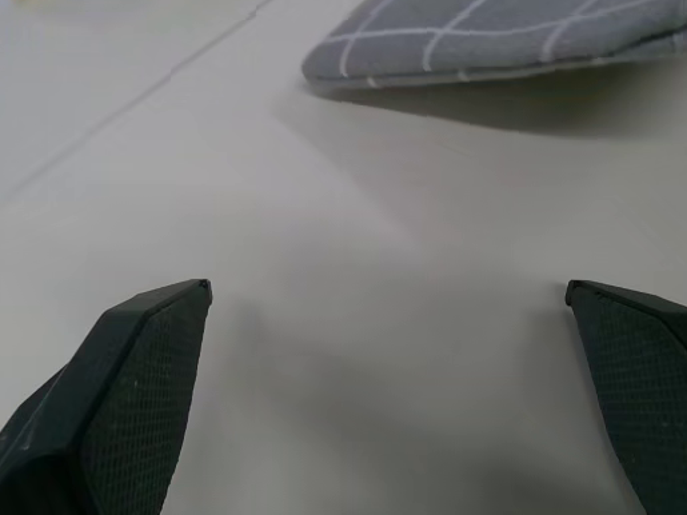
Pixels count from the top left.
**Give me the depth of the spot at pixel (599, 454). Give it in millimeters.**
The spot at pixel (599, 454) sits about 92 mm away.

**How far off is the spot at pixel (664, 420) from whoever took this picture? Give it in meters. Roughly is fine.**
It's 0.07 m away.

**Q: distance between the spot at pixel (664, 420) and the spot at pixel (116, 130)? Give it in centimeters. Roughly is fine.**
That's roughly 21 cm.

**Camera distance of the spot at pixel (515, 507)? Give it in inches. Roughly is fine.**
It's 3 in away.

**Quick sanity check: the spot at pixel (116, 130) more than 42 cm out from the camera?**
no

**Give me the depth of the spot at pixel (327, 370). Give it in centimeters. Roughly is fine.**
11 cm, roughly.

